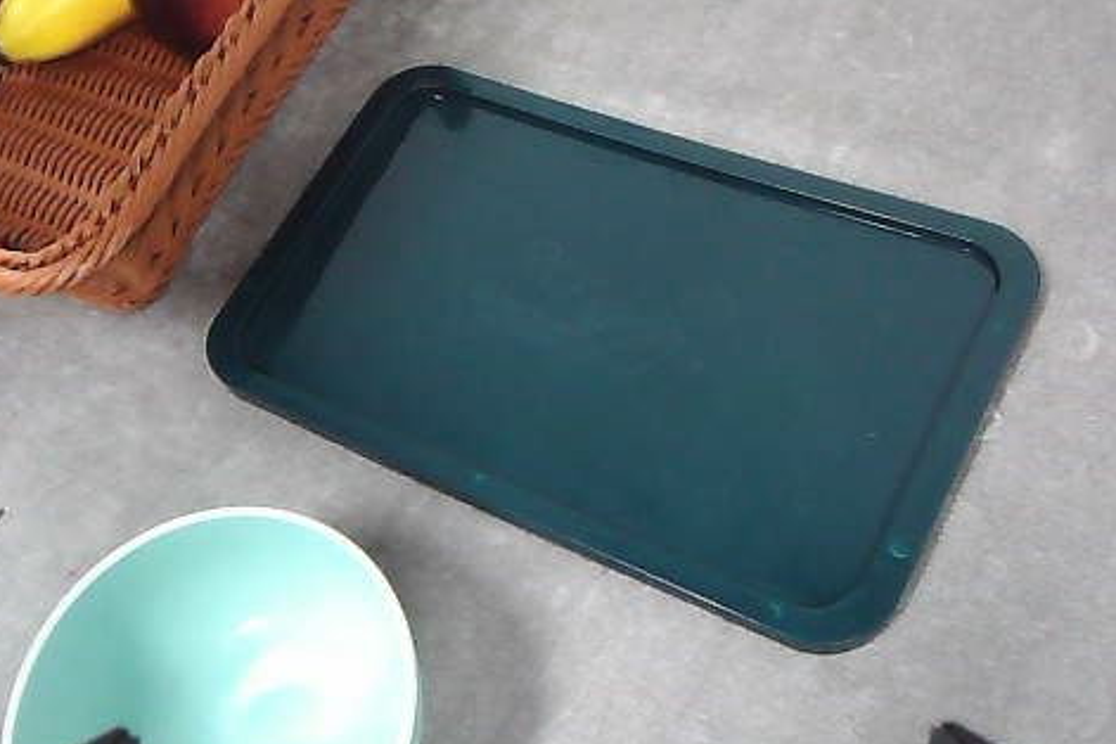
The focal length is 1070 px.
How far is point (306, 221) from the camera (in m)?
0.42
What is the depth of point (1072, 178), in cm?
37.1
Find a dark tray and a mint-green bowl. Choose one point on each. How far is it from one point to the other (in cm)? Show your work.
Dark tray: at (633, 342), depth ~ 37.5 cm
Mint-green bowl: at (204, 721), depth ~ 34.4 cm
Difference across the image ~ 18.9 cm
Depth difference = 37.5 - 34.4 = 3.1 cm
Distance = sqrt(difference across the image**2 + depth difference**2) = sqrt(18.9**2 + 3.1**2) = 19.2 cm
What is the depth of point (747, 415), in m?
0.35
